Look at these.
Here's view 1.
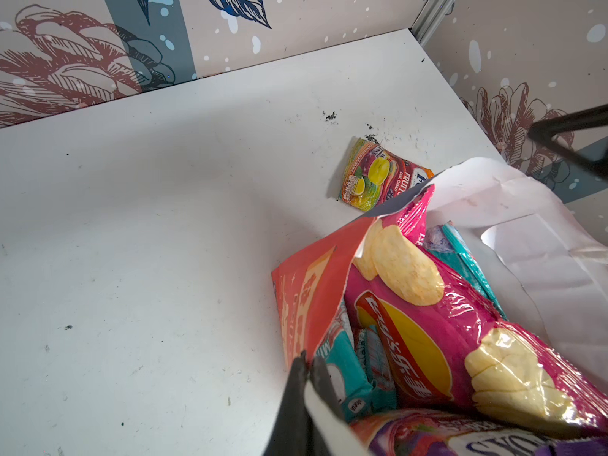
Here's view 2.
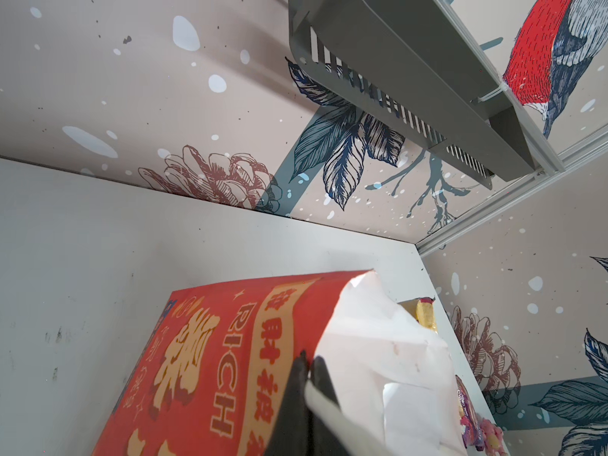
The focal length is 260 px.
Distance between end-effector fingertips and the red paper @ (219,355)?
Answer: 59 millimetres
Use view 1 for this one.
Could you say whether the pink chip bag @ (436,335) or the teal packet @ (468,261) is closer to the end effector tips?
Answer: The pink chip bag
